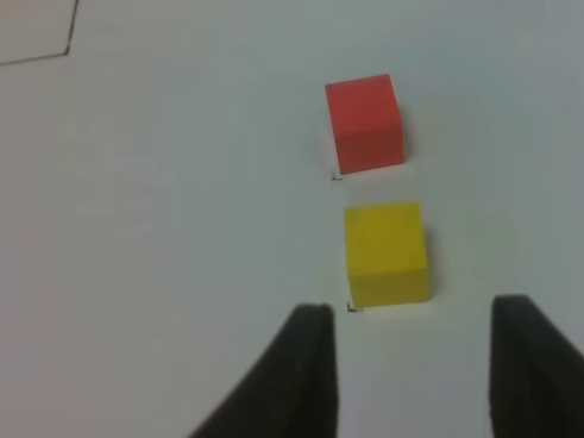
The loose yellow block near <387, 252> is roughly 0.040 m across.
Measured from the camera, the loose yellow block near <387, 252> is 0.359 m away.
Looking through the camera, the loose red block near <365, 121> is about 0.413 m away.
